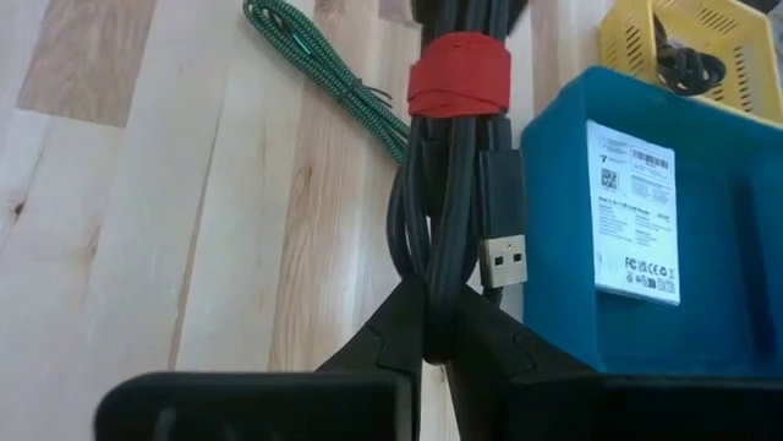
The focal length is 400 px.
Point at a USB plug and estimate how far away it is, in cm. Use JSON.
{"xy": [502, 256], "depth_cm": 9.8}
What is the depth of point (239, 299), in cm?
20.9
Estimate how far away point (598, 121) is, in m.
0.286
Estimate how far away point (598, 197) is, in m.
0.266
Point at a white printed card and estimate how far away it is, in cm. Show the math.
Position in the image: (630, 210)
Opposite edges: (630, 135), (637, 297)
Apparent size = √((637 - 630)² + (297 - 135)²) = 162 px
True size ≈ 11.6 cm
Distance = focal length · true size / apparent size = 400 · 11.6 / 162 = 28.6 cm
